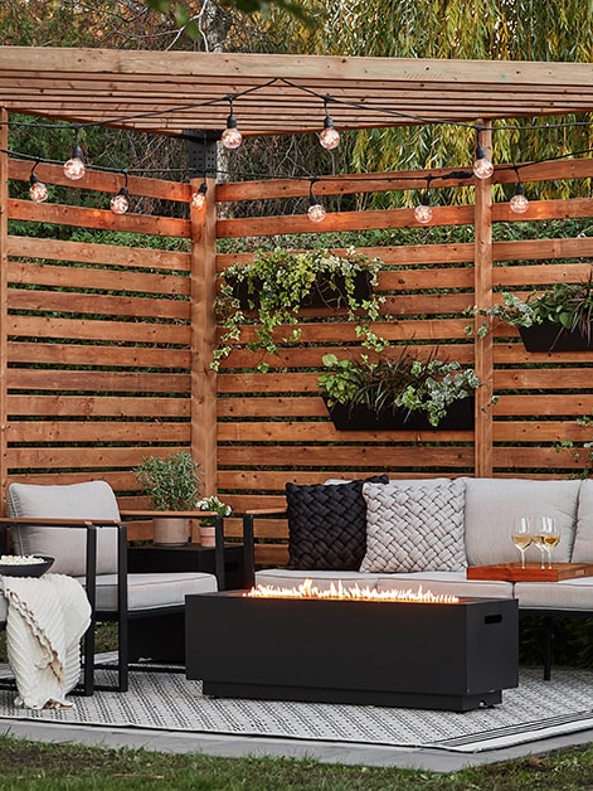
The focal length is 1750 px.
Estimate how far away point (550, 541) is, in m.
7.42
